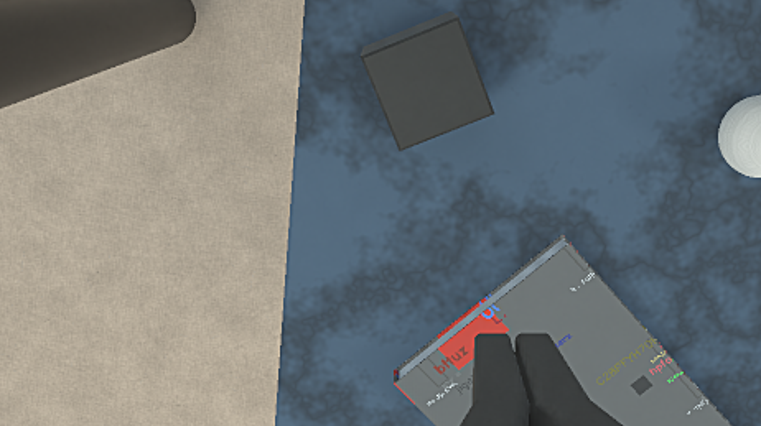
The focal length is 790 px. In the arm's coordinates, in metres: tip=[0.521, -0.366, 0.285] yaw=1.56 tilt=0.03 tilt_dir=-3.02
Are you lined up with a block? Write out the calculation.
Block: at (427, 81)
Where the gripper would land: (429, 101)
Gap right in the image ~ -0.001 m
Gap up in the image ~ 0.009 m
Image right, in the arm's axes = (cos(yaw), sin(yaw)) = (cos(1.56), sin(1.56)) = (0.011, 1.000)
Image up, in the arm's axes = (-sin(yaw), cos(yaw)) = (-1.000, 0.011)
Move = gap right * image right + gap up * image up = -0.001 * (0.011, 1.000) + 0.009 * (-1.000, 0.011) = (-0.009, -0.001) m
Goal = tip + move = (0.521, -0.366) + (-0.009, -0.001) = (0.512, -0.367) m
Distance to move = sqrt((-0.009)**2 + (-0.001)**2) = 0.009 m
Lined up (within 0.02 m)? 0.009 < 0.02, so yes
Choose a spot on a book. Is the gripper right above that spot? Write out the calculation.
Book: at (598, 361)
Where the gripper would land: (429, 101)
Gap right in the image ~ 0.100 m
Gap up in the image ~ -0.153 m
Image right, in the arm's axes = (cos(yaw), sin(yaw)) = (cos(1.56), sin(1.56)) = (0.011, 1.000)
Image up, in the arm's axes = (-sin(yaw), cos(yaw)) = (-1.000, 0.011)
Move = gap right * image right + gap up * image up = 0.100 * (0.011, 1.000) + (-0.153) * (-1.000, 0.011) = (0.154, 0.098) m
Goal = tip + move = (0.521, -0.366) + (0.154, 0.098) = (0.675, -0.268) m
Distance to move = sqrt(0.154**2 + 0.098**2) = 0.183 m
Lined up (within 0.02 m)? 0.183 >= 0.02, so no
